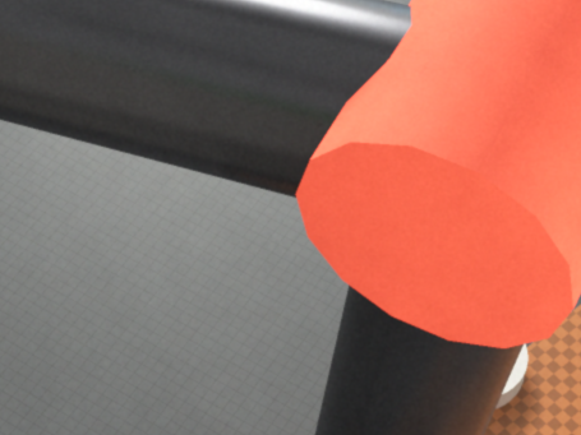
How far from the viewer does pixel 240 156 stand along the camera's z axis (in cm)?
47.0

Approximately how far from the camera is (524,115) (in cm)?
41.4

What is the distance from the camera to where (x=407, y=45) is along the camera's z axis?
0.440m

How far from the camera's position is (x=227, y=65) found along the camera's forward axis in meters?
0.461

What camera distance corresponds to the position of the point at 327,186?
439 mm

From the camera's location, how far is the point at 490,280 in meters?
0.435

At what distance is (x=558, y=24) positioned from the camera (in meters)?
0.432
